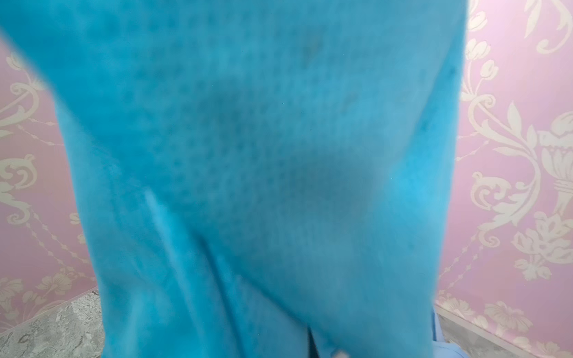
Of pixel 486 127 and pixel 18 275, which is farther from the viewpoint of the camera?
pixel 18 275

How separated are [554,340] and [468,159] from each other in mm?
262

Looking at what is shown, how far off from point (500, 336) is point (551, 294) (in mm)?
93

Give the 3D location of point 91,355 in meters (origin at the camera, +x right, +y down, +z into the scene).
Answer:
(-0.262, 0.222, 0.308)

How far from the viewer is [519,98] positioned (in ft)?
0.937

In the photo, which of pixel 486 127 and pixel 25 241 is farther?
pixel 25 241

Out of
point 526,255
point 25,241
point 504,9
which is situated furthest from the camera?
point 25,241

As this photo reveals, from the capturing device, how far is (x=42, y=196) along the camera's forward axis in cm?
38.2

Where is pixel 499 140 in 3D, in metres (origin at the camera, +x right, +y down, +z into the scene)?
(0.281, -0.048, 0.306)

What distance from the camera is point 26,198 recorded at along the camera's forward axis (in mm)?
369

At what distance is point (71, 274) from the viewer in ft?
1.430

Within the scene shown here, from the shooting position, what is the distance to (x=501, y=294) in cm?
34.6

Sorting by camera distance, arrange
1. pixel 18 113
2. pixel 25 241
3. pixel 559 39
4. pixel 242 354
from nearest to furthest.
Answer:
pixel 242 354 → pixel 559 39 → pixel 18 113 → pixel 25 241

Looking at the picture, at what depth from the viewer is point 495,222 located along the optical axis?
33.0cm

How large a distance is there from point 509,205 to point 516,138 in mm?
85

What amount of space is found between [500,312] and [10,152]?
2.549ft

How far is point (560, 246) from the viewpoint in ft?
0.961

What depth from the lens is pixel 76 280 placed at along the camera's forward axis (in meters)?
0.444

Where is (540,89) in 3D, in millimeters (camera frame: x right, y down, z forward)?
(298, -98, 272)

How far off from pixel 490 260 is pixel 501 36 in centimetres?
28.5

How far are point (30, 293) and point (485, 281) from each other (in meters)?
0.753

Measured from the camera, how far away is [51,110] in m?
0.369
